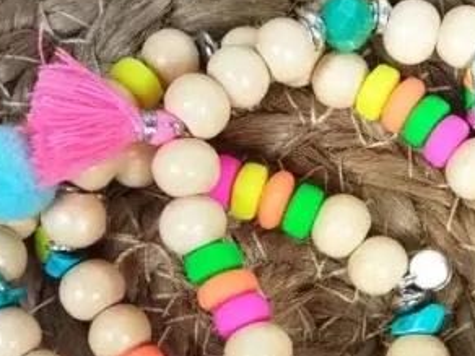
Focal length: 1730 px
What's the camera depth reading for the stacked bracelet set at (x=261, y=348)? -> 21.6 cm
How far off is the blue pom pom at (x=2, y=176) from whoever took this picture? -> 21.4 cm
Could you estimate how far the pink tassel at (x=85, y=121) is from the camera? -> 21.5 cm
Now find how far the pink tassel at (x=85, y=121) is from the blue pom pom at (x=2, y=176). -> 1.2 cm
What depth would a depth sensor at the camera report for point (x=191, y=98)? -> 22.0 cm
